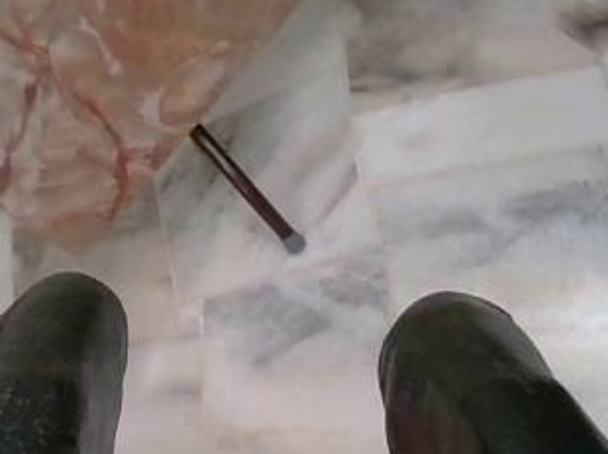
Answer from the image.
distance camera the floor near [491, 200]
(Unit: centimeters)
Answer: 98.6 cm
Which one is deeper in the image, the surface at [335, 58] or the surface at [443, 162]?
Answer: the surface at [335, 58]
How much is the distance from the surface at [14, 76] to the floor near [491, 200]? (Unit: centimeters)
Answer: 55.1 cm
i need the depth for the surface at [14, 76]
(Unit: centimeters)
Answer: 78.0 cm
What is the depth value of the surface at [529, 12]? (Unit: centimeters)
Answer: 109.0 cm
Compare the depth of the surface at [280, 421] and the surface at [365, 28]; which is closer to the camera?
Answer: the surface at [280, 421]
Taking 50 cm as the threshold, is the surface at [202, 20] beyond it from the camera? Reply YES or NO.
Answer: YES
Say how far the surface at [529, 12] is from the surface at [202, 20]. (Unit: centimeters)
Answer: 44.4 cm
